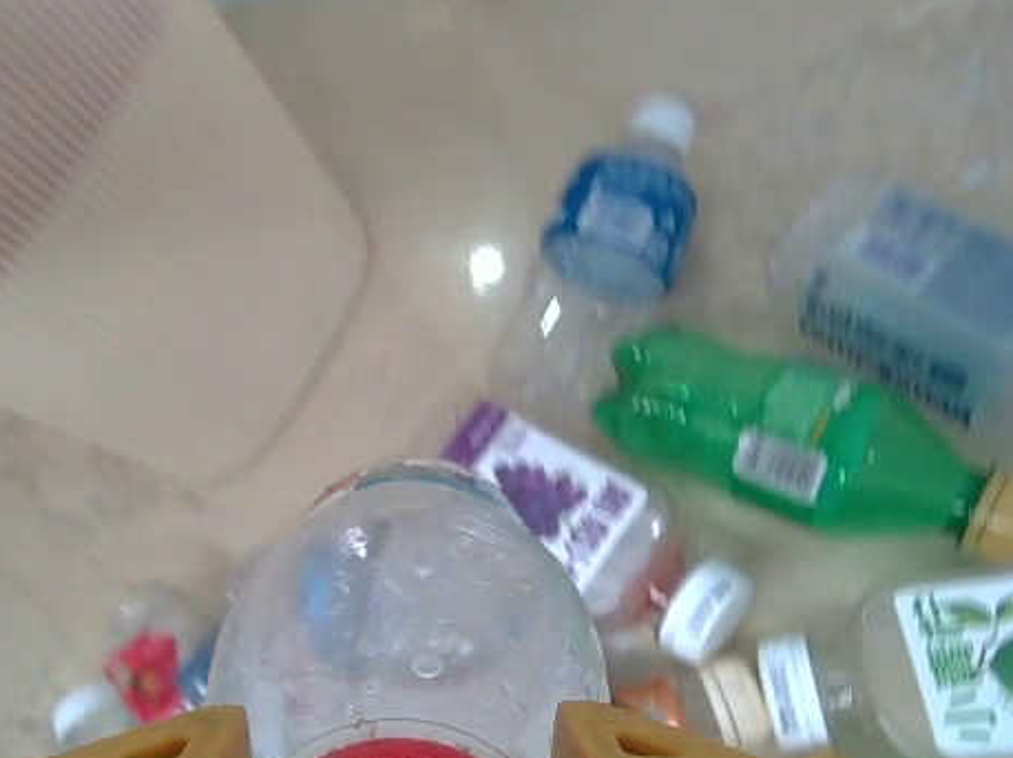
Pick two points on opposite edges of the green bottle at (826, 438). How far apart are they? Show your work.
Actual size ≈ 5.6 cm
Opposite edges: (795, 518), (851, 376)
Apparent size = sqrt((851 - 795)^2 + (518 - 376)^2) = 153 px
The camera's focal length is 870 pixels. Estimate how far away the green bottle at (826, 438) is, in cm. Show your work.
Distance = focal length * actual size / apparent size = 870 * 5.6 / 153 = 31.8 cm
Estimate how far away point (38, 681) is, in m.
0.519
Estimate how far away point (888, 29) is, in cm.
43.0
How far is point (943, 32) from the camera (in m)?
0.416
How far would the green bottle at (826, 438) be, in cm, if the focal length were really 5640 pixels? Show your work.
Distance = focal length * actual size / apparent size = 5640 * 5.6 / 153 = 206.4 cm
